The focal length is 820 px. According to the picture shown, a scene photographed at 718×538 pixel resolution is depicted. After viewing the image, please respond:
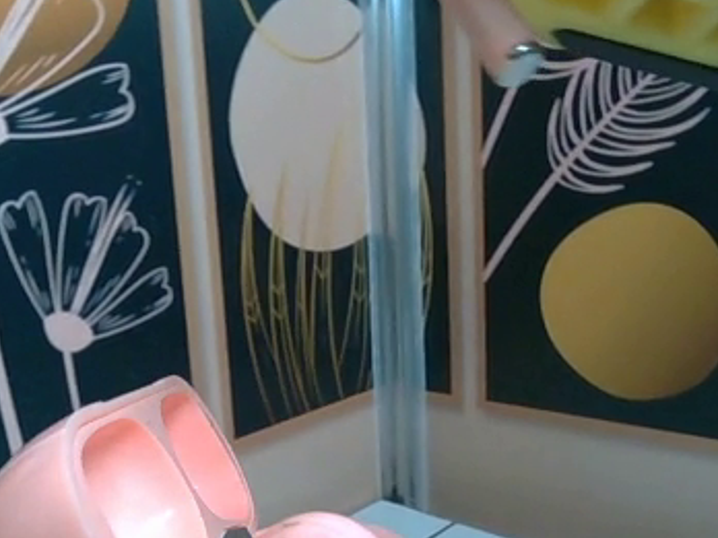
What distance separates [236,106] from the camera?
74.2 centimetres

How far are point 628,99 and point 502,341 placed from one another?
10.19 inches

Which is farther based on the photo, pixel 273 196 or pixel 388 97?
pixel 388 97

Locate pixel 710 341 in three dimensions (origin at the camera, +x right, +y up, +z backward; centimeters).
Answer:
(30.1, -6.3, -71.4)

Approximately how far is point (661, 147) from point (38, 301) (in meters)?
0.528

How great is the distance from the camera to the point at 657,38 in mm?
120

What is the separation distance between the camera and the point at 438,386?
35.60 inches

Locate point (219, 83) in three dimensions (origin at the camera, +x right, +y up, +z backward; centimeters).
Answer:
(-12.2, 16.0, -72.6)

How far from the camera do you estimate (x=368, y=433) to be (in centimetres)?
90.7

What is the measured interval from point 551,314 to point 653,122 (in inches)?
7.75

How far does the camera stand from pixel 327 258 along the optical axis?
84.3 cm

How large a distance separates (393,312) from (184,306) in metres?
0.274

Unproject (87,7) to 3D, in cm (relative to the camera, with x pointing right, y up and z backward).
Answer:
(-20.5, 19.6, -62.4)

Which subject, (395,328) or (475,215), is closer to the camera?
(475,215)

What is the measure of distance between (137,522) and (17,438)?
1.893 feet

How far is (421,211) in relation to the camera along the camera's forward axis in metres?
0.890

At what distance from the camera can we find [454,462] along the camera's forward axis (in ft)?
2.951

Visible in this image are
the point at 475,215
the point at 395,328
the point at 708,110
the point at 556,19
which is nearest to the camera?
the point at 556,19

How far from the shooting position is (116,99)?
2.122ft

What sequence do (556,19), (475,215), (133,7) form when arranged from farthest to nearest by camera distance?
(475,215)
(133,7)
(556,19)

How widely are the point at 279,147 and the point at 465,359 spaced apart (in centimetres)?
29.9

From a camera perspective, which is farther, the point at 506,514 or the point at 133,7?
the point at 506,514

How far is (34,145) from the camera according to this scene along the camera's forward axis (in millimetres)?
593
